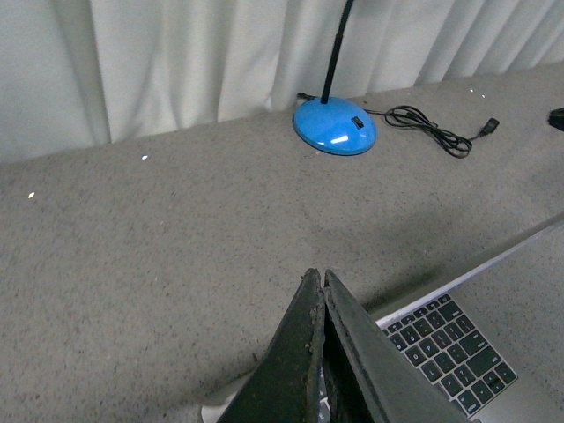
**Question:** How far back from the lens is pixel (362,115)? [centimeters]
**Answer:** 57 centimeters

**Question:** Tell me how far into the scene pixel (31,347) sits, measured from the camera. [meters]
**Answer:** 0.30 meters

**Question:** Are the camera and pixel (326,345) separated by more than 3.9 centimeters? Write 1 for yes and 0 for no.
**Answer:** 1

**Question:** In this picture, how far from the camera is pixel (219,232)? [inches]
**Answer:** 16 inches

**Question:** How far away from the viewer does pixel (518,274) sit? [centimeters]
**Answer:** 44 centimeters

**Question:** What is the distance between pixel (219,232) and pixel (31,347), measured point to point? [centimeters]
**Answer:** 21 centimeters

